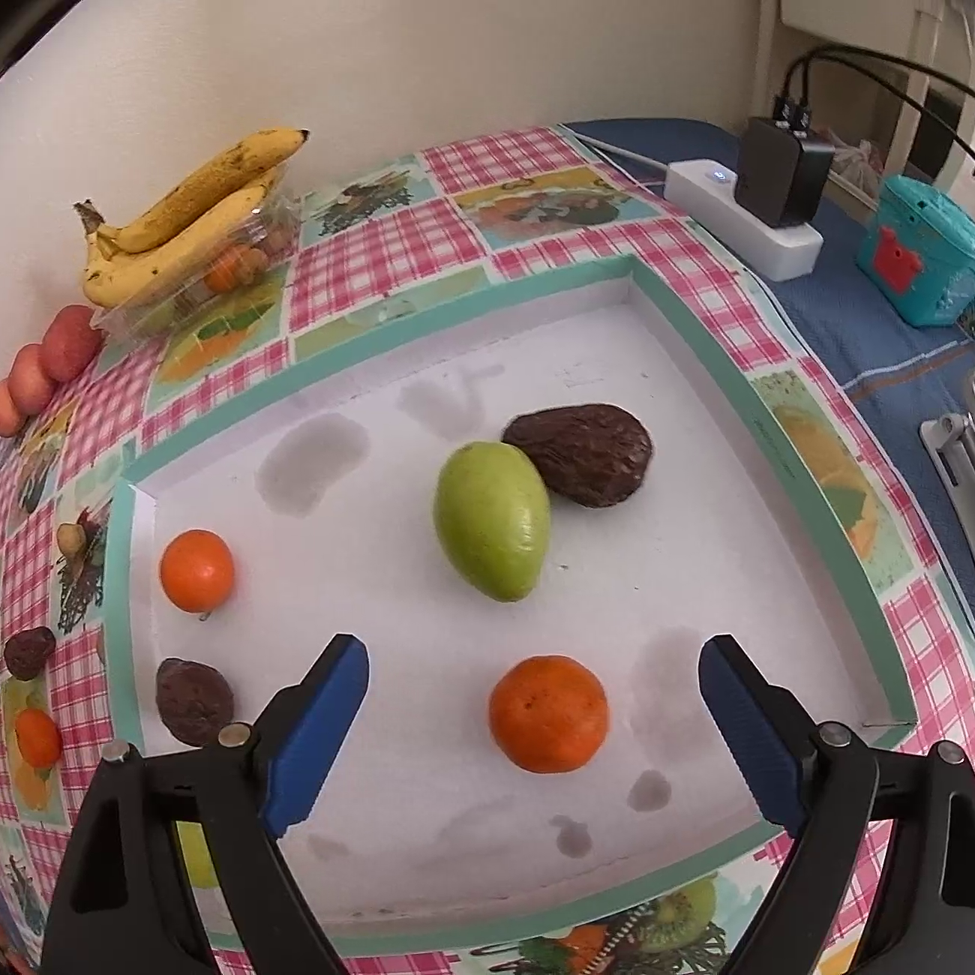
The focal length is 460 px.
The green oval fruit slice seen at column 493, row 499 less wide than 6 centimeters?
Yes
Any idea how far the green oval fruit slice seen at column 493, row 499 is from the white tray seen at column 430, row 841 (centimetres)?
12.0 centimeters
